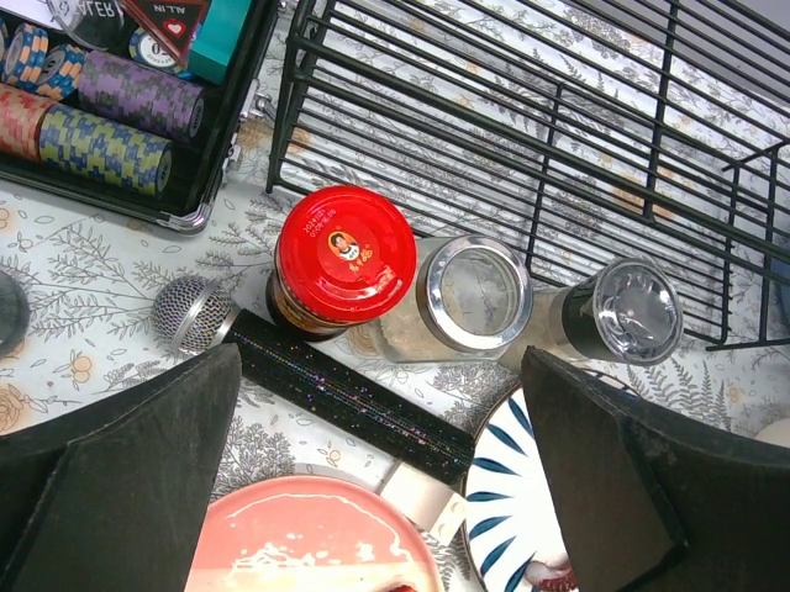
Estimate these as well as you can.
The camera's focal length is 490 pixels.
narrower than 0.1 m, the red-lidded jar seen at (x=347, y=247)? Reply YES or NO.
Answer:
YES
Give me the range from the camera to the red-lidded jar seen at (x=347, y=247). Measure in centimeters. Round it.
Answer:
23 cm
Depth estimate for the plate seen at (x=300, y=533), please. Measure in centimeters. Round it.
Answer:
32 cm
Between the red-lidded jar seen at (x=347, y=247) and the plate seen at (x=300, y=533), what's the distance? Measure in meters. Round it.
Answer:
0.20 m
